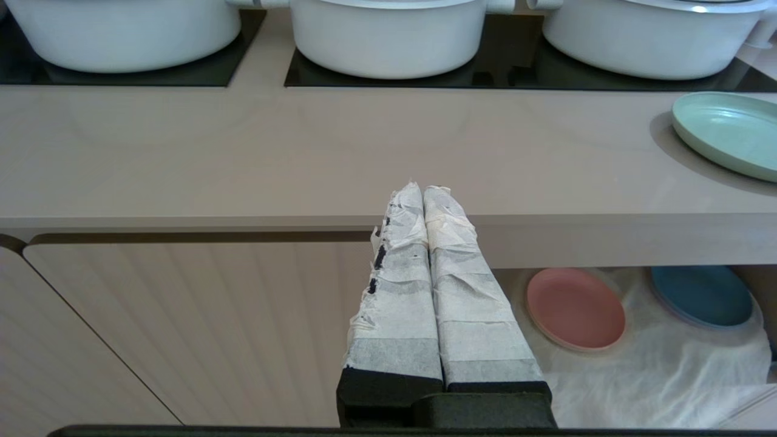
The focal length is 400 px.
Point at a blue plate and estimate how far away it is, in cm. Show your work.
Location: (700, 296)
Opposite edges: (657, 296), (750, 296)
Size in pixels = 750 - 657 = 93 px
Actual size ≈ 19.2 cm
Distance from the camera = focal length * actual size / size in pixels = 400 * 19.2 / 93 = 82.6 cm
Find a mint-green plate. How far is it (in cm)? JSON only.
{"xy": [726, 135], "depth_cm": 53.1}
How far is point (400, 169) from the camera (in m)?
0.454
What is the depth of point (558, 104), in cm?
57.4
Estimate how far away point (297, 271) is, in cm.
44.7
